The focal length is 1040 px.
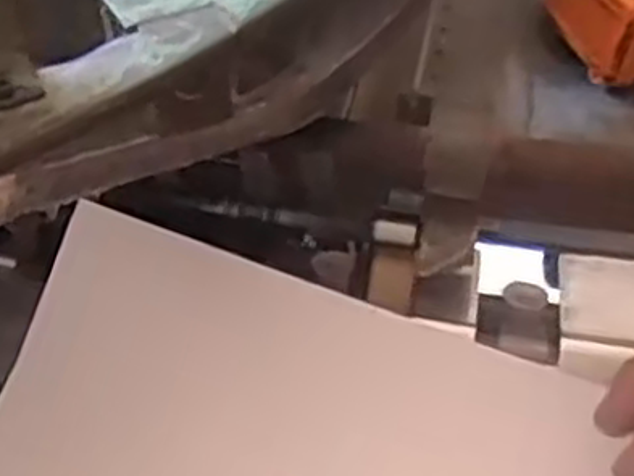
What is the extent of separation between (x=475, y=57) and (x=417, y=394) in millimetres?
256

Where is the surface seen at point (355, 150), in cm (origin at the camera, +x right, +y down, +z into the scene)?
(1.6, -3.9, 46.6)

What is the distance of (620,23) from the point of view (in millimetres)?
589

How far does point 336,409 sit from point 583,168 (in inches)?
5.80

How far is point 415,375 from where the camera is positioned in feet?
1.560

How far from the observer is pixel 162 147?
0.409m

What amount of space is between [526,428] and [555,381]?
23mm

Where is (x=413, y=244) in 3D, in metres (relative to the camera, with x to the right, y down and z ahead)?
(0.044, 0.002, 0.505)

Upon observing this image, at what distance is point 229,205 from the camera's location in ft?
1.693

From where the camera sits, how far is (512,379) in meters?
0.470

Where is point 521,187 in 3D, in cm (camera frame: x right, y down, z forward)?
(8.5, -2.2, 46.3)

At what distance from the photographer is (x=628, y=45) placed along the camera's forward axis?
0.592m

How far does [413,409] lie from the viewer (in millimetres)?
475

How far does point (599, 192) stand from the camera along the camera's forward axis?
46.0cm

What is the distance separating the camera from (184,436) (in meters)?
0.476

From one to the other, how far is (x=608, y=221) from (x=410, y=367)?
0.345ft
